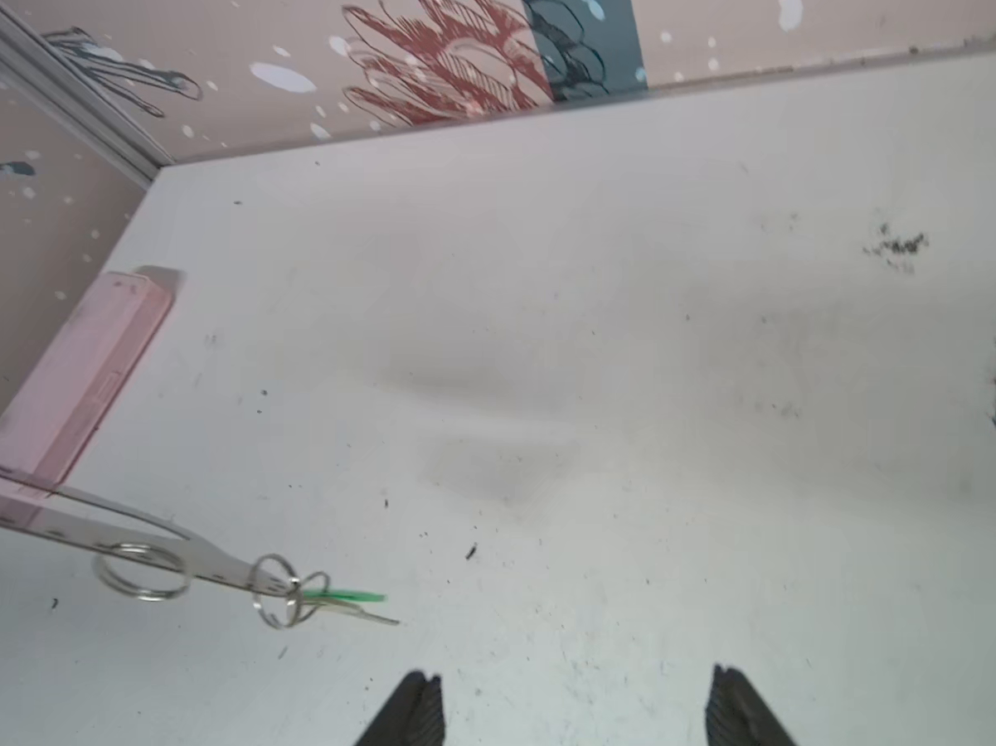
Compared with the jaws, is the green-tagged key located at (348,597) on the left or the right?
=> left
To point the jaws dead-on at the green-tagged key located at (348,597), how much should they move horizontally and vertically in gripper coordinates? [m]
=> left by 0.141 and down by 0.181
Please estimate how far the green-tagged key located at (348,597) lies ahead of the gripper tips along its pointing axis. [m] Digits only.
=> 0.192
